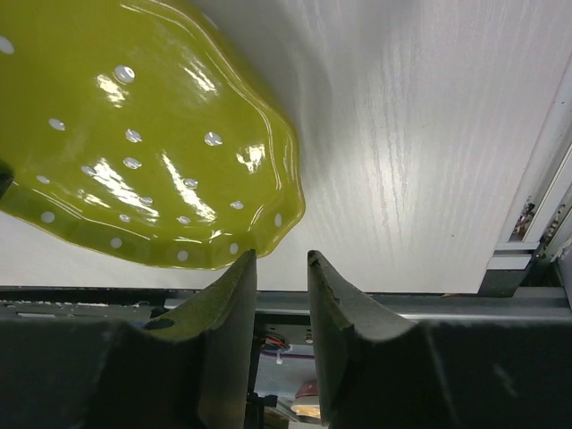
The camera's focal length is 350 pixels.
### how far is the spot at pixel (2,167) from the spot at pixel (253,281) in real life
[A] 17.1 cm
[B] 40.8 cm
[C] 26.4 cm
A

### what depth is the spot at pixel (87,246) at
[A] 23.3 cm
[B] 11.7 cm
A

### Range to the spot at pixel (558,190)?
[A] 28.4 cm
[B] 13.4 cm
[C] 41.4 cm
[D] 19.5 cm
D

